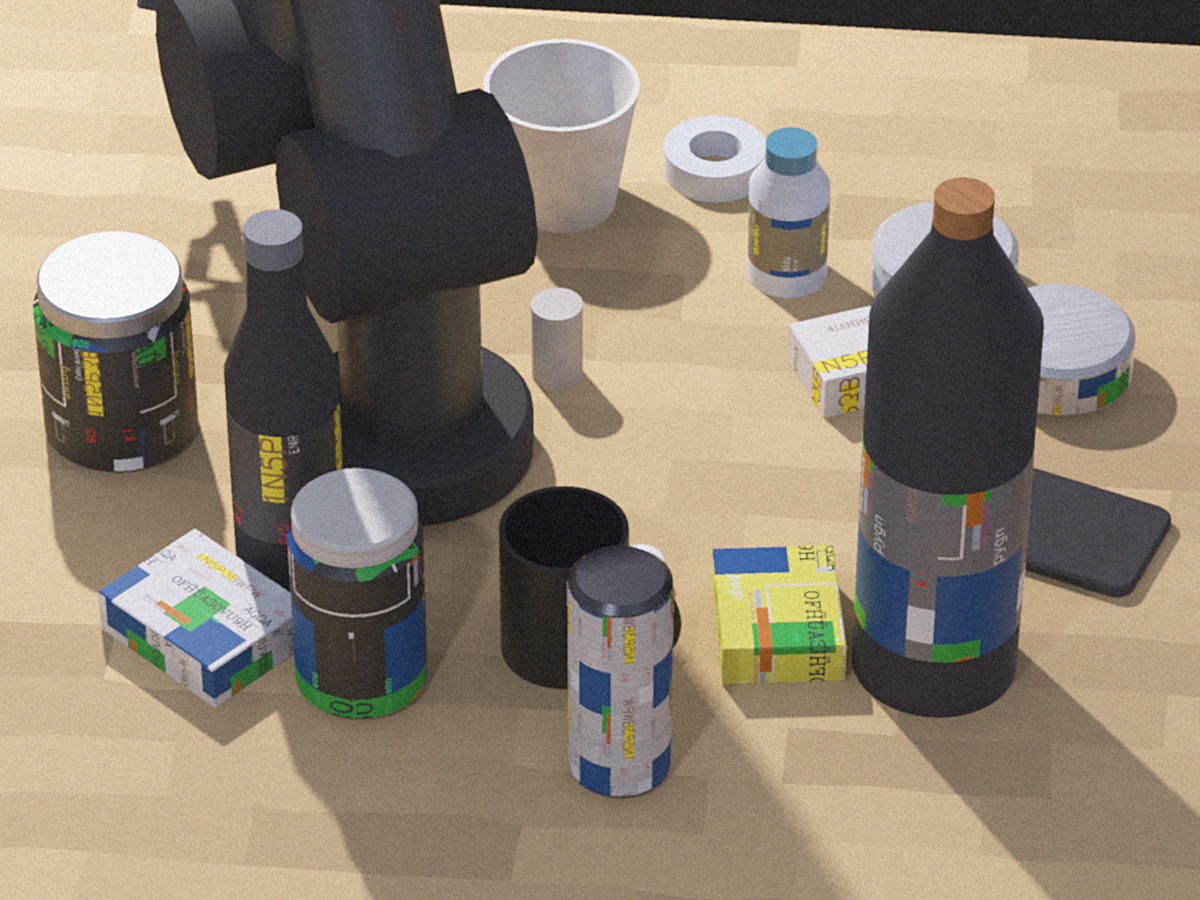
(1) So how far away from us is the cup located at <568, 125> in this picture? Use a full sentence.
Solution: The cup located at <568, 125> appears at a camera distance of 279cm.
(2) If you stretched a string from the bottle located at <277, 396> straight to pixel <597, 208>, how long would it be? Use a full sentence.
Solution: The real-world distance between the bottle located at <277, 396> and pixel <597, 208> is approximately 39cm.
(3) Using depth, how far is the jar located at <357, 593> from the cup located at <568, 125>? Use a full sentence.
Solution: In the real scene, the jar located at <357, 593> and the cup located at <568, 125> are separated by 50cm, point to point.
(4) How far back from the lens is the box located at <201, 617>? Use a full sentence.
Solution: Measured from the camera, the box located at <201, 617> is 246cm away.
